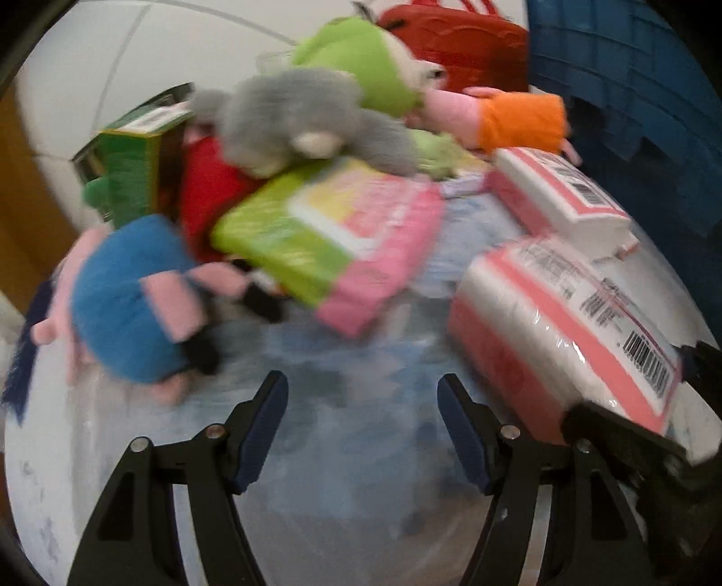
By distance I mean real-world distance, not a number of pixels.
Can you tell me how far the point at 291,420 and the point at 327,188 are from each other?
137 millimetres

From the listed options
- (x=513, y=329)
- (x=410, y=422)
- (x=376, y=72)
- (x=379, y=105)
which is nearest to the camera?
(x=513, y=329)

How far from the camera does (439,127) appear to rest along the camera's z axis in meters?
0.259

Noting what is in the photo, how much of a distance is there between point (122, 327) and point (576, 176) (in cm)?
33.6

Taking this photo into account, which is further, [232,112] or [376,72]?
[376,72]

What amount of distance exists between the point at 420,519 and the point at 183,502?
0.129 meters

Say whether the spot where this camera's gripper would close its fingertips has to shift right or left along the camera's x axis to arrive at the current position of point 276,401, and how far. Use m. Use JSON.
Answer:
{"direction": "left", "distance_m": 0.031}

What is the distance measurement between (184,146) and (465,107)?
0.911 feet

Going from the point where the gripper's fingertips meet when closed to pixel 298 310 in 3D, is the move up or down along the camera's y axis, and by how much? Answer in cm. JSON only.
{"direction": "up", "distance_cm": 3.1}

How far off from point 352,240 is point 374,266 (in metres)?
0.019

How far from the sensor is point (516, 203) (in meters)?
0.201

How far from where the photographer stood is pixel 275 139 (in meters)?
0.121

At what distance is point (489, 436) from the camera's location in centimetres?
7.2

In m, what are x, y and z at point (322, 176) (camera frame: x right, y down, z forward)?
(-0.023, -0.082, 0.163)

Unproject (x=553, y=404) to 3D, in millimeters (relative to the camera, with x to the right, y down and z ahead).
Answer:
(77, 40, 86)

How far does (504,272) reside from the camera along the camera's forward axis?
0.352 feet

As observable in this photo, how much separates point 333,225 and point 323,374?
0.274 ft

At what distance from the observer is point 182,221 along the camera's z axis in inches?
6.20

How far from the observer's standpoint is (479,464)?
6.6 cm

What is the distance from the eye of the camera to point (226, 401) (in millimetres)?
143

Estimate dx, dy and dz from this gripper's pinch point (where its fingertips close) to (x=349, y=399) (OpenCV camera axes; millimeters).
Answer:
(-5, 14, 8)

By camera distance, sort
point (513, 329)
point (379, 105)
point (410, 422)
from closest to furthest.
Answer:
point (513, 329), point (410, 422), point (379, 105)

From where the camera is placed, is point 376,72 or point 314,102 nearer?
point 314,102

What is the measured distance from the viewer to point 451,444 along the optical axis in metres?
0.117

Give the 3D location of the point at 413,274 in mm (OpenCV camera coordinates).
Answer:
(37, -20, 184)

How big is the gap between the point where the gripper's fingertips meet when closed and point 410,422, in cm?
3.5
